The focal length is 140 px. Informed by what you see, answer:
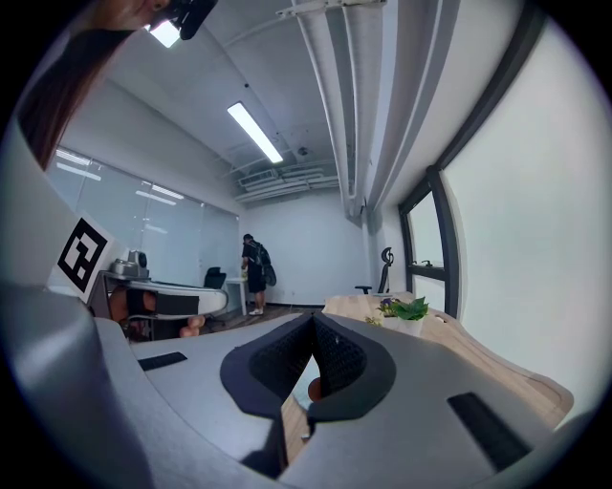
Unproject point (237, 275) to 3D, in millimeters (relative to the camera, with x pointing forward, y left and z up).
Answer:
(3418, 1940, -821)

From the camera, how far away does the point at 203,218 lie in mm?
2601

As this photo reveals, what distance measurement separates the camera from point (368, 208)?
2.597 metres

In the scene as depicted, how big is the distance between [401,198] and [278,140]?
232.2cm

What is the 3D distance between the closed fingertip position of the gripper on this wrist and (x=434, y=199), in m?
1.405

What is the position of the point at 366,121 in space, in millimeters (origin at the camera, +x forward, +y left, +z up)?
(792, -371, 849)

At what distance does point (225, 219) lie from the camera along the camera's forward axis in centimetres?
322.3

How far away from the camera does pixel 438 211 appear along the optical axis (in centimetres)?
94.3

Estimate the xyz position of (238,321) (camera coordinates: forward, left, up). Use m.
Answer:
(2.373, 1.417, -1.480)

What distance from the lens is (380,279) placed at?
219.0cm

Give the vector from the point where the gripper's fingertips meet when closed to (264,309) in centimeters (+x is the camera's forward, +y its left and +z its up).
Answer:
(293.5, 110.8, -146.6)

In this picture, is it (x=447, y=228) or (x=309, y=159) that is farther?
(x=309, y=159)

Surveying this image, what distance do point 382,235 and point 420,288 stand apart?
3.000 feet

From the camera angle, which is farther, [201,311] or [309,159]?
[309,159]

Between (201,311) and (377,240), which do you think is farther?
(377,240)

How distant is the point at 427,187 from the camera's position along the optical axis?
106.5 centimetres

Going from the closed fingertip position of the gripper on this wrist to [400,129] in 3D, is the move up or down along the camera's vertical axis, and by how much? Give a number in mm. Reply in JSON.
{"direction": "up", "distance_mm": 931}

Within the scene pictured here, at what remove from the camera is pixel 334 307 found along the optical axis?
103.2cm

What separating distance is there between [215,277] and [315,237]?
218.0 centimetres

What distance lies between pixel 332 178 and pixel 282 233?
169.6 centimetres

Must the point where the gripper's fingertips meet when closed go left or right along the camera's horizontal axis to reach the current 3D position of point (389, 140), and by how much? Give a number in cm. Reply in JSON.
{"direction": "right", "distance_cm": 65.5}

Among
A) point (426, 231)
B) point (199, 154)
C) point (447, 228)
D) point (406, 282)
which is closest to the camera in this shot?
point (447, 228)

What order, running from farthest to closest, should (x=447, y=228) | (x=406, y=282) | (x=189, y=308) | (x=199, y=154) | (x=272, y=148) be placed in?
1. (x=199, y=154)
2. (x=272, y=148)
3. (x=406, y=282)
4. (x=447, y=228)
5. (x=189, y=308)

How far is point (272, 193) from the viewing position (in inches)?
129.35

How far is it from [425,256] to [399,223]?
0.618 meters

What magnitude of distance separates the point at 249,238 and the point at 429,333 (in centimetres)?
296.5

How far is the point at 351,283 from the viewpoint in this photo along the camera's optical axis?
2.868m
